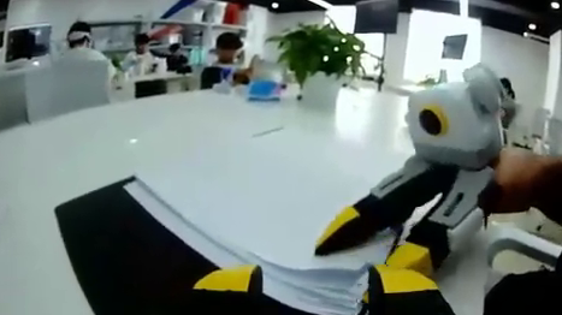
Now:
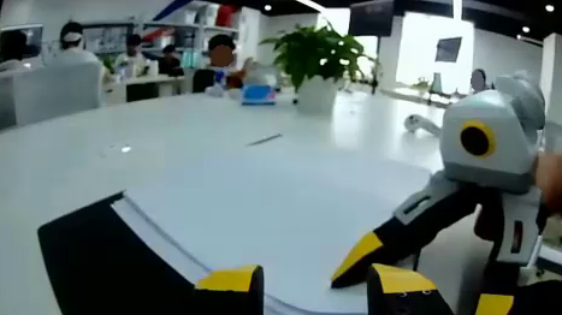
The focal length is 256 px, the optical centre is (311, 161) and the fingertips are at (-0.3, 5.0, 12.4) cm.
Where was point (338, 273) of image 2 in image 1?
[321, 241]
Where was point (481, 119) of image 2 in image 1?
[435, 102]
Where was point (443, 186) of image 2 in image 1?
[414, 167]
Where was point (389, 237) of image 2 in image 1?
[365, 210]
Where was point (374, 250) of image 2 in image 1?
[351, 220]
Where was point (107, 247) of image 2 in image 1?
[121, 221]
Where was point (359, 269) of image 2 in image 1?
[339, 238]
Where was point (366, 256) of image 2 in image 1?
[344, 226]
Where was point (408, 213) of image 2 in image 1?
[383, 189]
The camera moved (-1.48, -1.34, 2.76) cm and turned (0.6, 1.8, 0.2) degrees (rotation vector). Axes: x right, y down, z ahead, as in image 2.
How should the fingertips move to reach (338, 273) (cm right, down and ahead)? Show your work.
In image 1: (321, 241)
Lens distortion: too large to triangulate
Depth by eye ≈ 17.2 cm
Right of the camera ≈ 2.0 cm
Down from the camera ≈ 8.2 cm
Offset = (right, down, depth) - fingertips = (2.0, 8.2, 17.2) - (-0.3, 5.0, 12.4) = (2.3, 3.2, 4.8) cm
Would the fingertips close on that exact spot? no
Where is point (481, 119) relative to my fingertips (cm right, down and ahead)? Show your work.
In image 1: (435, 102)
Lens distortion: too large to triangulate
Depth by eye ≈ 13.4 cm
Right of the camera ≈ 10.8 cm
Down from the camera ≈ -2.7 cm
Offset = (right, down, depth) - fingertips = (10.8, -2.7, 13.4) - (-0.3, 5.0, 12.4) = (11.1, -7.7, 1.0) cm
Would the fingertips close on that exact spot? no
